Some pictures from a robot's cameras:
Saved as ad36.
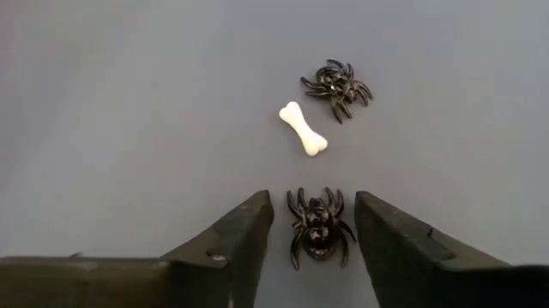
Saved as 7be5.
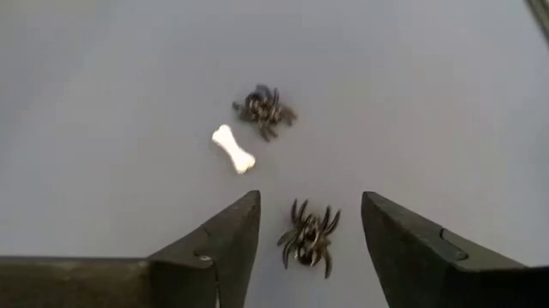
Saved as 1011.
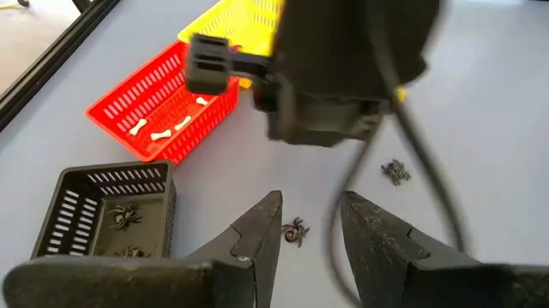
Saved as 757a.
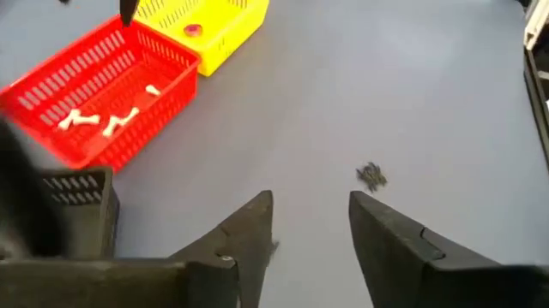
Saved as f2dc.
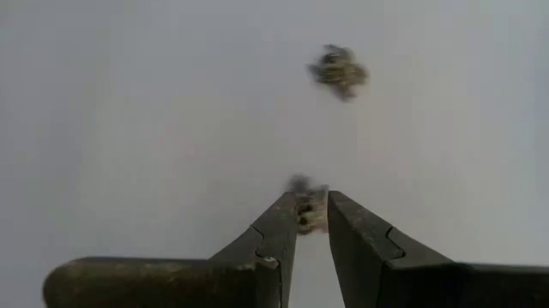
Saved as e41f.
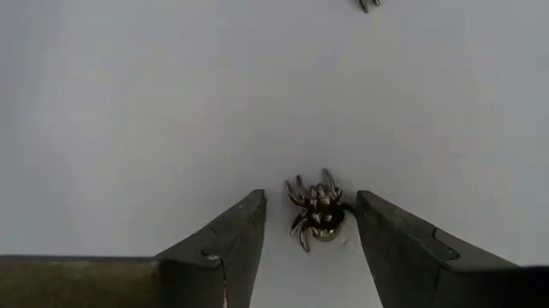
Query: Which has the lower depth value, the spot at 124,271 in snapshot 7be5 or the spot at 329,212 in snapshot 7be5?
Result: That's the spot at 124,271 in snapshot 7be5.
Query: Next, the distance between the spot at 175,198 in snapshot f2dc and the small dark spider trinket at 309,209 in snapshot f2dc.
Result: Close to 6.2 cm.
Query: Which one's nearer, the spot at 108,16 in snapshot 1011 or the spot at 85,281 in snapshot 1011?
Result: The nearer one is the spot at 85,281 in snapshot 1011.
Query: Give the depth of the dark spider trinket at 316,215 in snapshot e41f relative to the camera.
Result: Close to 10.8 cm.
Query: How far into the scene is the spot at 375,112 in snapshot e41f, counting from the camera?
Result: I'd say 10.7 cm.
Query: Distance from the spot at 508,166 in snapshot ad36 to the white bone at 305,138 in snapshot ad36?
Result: Roughly 8.7 cm in a straight line.
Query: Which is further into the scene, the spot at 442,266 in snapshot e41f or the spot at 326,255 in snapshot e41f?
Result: The spot at 326,255 in snapshot e41f lies farther out.
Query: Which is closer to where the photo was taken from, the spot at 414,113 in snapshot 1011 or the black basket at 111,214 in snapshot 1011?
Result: The black basket at 111,214 in snapshot 1011 is nearer.
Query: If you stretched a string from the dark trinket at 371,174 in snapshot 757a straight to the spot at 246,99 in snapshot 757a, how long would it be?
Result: It's about 16.5 cm.
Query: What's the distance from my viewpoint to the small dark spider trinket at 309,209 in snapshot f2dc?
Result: Maybe 13.4 cm.
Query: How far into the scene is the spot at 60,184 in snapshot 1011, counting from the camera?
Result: 26.6 cm.
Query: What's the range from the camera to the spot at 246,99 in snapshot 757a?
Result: It's about 32.6 cm away.
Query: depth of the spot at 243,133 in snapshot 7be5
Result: 14.2 cm.
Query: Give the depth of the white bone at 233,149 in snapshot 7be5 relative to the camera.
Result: Roughly 13.6 cm.
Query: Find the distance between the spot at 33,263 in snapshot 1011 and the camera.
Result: Somewhere near 3.6 cm.
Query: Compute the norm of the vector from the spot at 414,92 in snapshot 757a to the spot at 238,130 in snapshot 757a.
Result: ~22.9 cm
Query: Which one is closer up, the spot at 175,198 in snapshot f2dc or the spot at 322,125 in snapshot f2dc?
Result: The spot at 175,198 in snapshot f2dc is closer.
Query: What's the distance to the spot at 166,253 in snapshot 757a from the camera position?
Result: Its depth is about 24.6 cm.
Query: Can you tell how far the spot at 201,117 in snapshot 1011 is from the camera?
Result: It's about 30.8 cm away.
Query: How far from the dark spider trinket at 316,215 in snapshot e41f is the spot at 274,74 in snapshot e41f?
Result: The distance is about 5.7 cm.
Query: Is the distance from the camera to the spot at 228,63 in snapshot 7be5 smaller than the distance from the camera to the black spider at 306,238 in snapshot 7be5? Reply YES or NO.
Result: NO
